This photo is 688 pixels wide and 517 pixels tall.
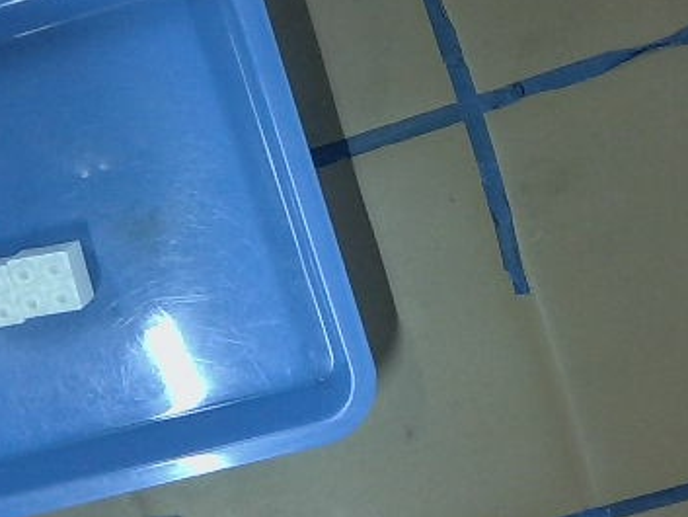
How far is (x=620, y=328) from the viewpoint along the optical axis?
1.549 ft

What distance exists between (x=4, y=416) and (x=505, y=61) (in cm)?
33.4

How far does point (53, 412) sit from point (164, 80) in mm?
197

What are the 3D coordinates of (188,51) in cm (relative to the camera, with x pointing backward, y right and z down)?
(-44.7, -7.7, -10.2)

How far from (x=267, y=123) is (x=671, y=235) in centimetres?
21.2

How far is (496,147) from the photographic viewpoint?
44.9 centimetres

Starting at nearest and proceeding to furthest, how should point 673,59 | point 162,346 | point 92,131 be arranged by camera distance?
point 673,59 < point 92,131 < point 162,346

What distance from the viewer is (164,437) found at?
0.50m

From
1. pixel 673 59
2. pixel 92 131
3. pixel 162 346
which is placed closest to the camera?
pixel 673 59

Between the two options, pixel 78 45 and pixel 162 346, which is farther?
pixel 162 346

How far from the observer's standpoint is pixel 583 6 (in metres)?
0.42

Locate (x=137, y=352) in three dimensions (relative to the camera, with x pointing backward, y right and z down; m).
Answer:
(-0.500, -0.111, 0.050)

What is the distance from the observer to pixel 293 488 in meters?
0.52

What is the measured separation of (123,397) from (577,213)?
0.866ft

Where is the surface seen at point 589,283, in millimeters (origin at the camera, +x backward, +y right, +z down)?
(-466, 127, 13)

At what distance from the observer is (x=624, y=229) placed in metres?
0.46

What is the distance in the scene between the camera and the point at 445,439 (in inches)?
19.69

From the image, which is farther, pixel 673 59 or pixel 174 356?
pixel 174 356

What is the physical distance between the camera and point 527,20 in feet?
1.41

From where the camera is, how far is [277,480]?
517mm

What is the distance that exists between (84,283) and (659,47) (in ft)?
1.03

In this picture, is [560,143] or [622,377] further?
[622,377]

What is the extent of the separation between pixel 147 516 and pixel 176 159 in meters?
0.21
